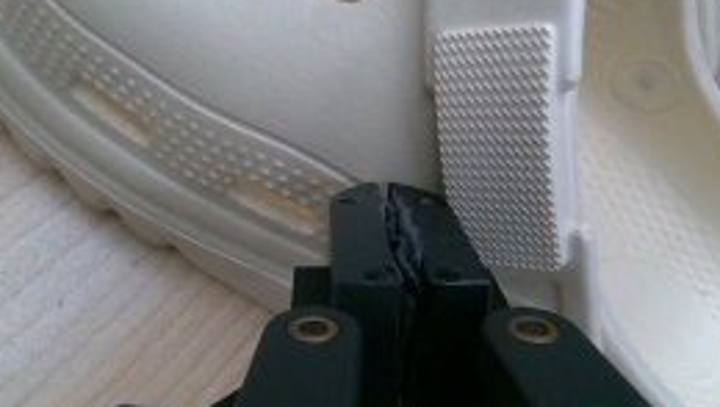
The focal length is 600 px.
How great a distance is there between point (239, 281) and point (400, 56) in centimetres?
6.3

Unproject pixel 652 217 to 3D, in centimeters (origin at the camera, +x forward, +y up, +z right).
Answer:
(17.8, -0.4, 8.4)

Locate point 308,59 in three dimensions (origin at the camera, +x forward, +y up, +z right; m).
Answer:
(0.123, 0.029, -0.011)

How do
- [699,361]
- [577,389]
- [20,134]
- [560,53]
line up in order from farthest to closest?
[699,361] → [20,134] → [560,53] → [577,389]

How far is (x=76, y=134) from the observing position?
0.379 feet

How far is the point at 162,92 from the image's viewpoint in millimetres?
105

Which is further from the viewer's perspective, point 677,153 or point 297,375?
point 677,153

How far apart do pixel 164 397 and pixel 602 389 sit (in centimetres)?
10.3

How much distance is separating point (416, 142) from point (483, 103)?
0.050 feet

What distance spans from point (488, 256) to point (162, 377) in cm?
8.2

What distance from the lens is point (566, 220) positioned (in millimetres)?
97

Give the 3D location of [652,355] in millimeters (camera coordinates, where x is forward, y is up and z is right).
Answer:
(168, -42, 80)

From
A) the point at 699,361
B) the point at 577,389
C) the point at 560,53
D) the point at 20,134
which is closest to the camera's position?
the point at 577,389

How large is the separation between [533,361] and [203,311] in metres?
0.096

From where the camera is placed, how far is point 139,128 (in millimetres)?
113

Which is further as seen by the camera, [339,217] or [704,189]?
[704,189]

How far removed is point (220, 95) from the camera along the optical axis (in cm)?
10.5

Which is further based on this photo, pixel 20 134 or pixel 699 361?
pixel 699 361

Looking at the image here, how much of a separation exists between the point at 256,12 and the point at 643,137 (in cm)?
11.8

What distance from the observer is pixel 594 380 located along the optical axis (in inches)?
2.55

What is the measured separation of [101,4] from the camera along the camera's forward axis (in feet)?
0.334

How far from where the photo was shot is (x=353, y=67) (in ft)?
0.401

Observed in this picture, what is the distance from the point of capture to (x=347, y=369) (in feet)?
0.217
